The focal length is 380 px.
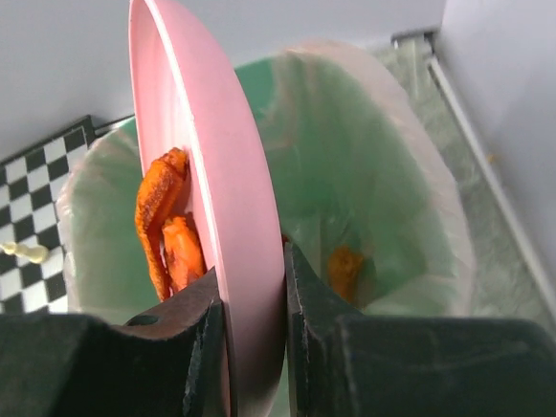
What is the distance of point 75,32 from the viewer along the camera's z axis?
0.444m

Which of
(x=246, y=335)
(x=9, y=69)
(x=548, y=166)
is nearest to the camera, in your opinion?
(x=246, y=335)

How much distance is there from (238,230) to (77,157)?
0.568 metres

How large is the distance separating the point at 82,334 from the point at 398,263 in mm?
219

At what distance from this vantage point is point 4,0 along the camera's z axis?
0.391 metres

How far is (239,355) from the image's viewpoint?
0.299 ft

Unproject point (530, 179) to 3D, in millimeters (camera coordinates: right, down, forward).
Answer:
(286, -33, 420)

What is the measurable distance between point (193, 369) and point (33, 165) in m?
0.645

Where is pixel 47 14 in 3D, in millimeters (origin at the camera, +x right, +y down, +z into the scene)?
(-258, -217, 415)

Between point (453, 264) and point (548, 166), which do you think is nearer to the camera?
point (453, 264)

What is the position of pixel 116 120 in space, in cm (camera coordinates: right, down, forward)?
(-26.1, -14.1, 60.4)

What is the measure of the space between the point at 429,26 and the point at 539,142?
0.845 ft

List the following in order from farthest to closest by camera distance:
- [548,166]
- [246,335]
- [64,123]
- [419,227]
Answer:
[64,123] > [548,166] > [419,227] > [246,335]

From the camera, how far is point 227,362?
99mm

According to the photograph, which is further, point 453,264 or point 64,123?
point 64,123

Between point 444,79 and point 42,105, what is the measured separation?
0.575 m

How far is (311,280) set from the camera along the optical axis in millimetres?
102

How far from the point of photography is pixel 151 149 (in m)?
0.248

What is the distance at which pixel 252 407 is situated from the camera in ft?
0.321

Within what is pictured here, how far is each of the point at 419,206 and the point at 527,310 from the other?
295 millimetres

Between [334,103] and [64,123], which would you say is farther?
[64,123]

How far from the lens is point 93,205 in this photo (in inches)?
10.11

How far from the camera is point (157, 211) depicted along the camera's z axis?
0.187 metres
